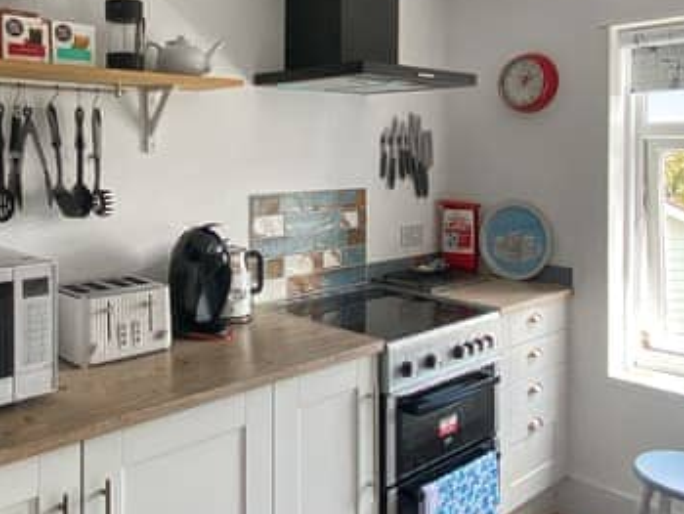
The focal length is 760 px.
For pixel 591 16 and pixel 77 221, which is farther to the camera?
pixel 591 16

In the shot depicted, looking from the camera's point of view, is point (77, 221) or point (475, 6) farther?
point (475, 6)

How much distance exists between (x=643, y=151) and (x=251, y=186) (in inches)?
58.3

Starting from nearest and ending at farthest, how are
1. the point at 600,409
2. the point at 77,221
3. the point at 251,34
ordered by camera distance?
the point at 77,221 < the point at 251,34 < the point at 600,409

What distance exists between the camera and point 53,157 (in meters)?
1.99

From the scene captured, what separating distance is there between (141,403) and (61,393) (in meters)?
0.21

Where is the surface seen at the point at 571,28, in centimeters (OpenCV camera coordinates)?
(84, -85, 292)

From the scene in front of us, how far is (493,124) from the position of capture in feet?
10.4

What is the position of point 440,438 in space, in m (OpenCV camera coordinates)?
(0.29, 0.55, 2.28)

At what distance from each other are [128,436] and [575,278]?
6.55 ft

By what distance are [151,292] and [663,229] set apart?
1.96 m

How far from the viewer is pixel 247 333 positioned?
2175mm

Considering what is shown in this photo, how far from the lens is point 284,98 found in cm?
262

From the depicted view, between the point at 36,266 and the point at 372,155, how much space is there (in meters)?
1.67

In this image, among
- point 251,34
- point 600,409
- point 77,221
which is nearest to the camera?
point 77,221

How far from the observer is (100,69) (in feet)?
5.82

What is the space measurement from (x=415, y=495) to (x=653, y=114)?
1677 mm

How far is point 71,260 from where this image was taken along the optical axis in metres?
2.05

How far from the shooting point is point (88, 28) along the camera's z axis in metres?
1.85

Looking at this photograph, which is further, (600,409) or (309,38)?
(600,409)

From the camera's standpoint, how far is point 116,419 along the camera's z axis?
1470mm

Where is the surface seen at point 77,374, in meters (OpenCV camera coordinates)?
(-0.63, 0.28, 1.75)

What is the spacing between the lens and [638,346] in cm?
300
